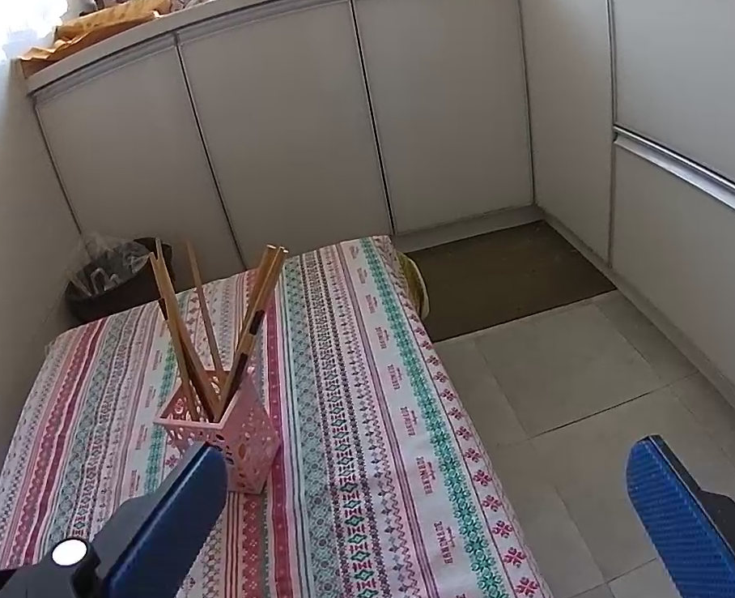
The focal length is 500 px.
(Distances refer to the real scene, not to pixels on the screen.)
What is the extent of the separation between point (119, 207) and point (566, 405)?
1.094 metres

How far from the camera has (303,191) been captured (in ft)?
3.890

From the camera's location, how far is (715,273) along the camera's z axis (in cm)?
63.8

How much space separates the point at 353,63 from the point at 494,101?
1.179 feet

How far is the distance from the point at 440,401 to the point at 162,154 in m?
0.920

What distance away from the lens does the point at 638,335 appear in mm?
913

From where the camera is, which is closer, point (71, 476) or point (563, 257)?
point (71, 476)

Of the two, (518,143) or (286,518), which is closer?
(286,518)

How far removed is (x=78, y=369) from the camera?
0.665m

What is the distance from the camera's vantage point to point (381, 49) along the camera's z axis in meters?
1.031

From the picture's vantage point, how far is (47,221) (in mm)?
979

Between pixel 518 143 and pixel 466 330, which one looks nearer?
pixel 466 330

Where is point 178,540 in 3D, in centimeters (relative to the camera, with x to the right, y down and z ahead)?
(-3.9, 4.7, 8.7)

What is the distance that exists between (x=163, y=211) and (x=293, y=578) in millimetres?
1005

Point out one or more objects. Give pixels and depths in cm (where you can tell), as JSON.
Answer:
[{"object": "brown floor mat", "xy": [502, 278], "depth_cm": 117.9}, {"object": "chopsticks", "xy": [210, 324]}]

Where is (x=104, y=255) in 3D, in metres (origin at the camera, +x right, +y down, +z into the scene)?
(-0.646, -0.106, 1.095)

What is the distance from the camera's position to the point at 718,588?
59 mm

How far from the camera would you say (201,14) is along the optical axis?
913 mm
